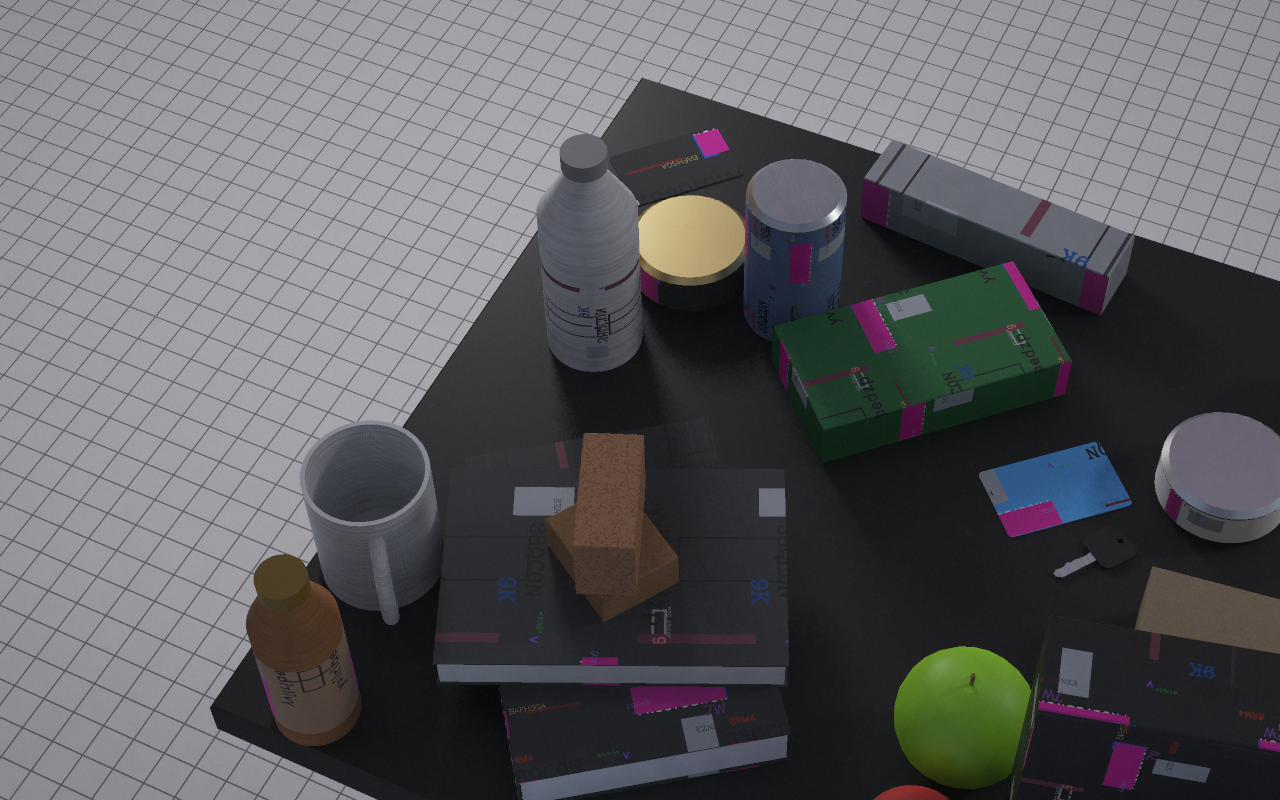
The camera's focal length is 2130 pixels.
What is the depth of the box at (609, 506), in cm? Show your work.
Actual span ≈ 9.4 cm
Opposite edges: (602, 594), (615, 434)
Span in pixels = √((615 − 602)² + (594 − 434)²) = 161 px
Depth = focal length × actual span / span in pixels = 2130 × 9.4 / 161 = 124.4 cm
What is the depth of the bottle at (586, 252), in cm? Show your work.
Actual span ≈ 6.4 cm
Opposite edges: (540, 255), (639, 250)
Span in pixels = √((639 − 540)² + (255 − 250)²) = 99 px
Depth = focal length × actual span / span in pixels = 2130 × 6.4 / 99 = 137.7 cm
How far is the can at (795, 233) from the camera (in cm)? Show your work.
Actual span ≈ 10.9 cm
Opposite edges: (793, 319), (797, 159)
Span in pixels = √((797 − 793)² + (319 − 159)²) = 160 px
Depth = focal length × actual span / span in pixels = 2130 × 10.9 / 160 = 145.1 cm
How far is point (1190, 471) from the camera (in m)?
1.347
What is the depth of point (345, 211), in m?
2.566
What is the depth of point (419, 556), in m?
1.314
